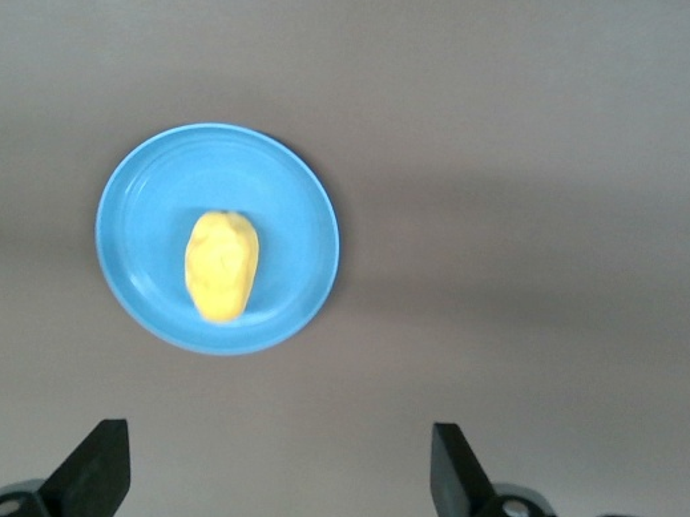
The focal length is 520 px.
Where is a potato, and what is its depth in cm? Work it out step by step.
Pixel: (221, 265)
Opposite edges: (222, 211), (222, 322)
Span in pixels = 322 - 211 = 111 px
Real span ~ 8.6 cm
Depth = focal length * real span / span in pixels = 520 * 8.6 / 111 = 40.3 cm
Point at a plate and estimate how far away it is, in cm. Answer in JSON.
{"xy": [290, 218], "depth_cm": 42.3}
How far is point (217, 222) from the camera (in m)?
0.391
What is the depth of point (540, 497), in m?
0.512
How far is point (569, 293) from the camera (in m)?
0.444
